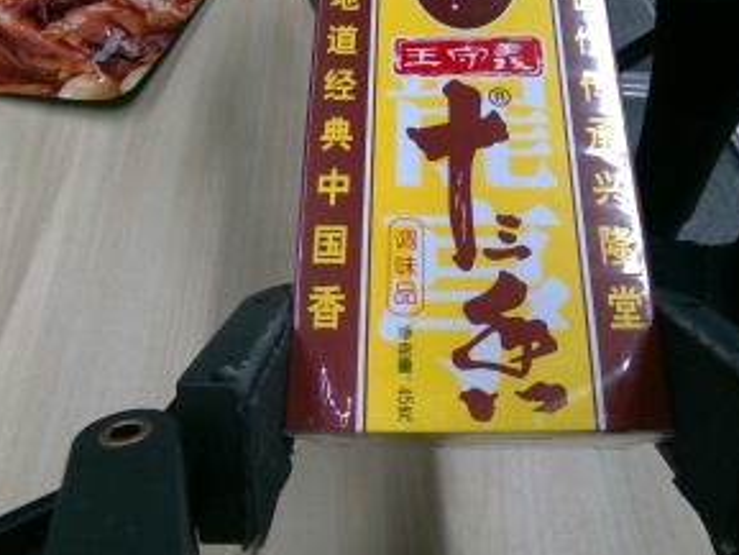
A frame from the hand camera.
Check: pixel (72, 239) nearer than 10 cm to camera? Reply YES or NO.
NO
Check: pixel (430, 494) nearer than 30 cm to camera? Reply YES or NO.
YES
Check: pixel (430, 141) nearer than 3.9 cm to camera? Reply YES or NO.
NO
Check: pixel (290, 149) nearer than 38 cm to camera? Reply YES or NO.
YES
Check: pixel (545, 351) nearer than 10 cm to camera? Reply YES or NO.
YES
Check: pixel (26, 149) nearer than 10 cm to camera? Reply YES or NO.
NO
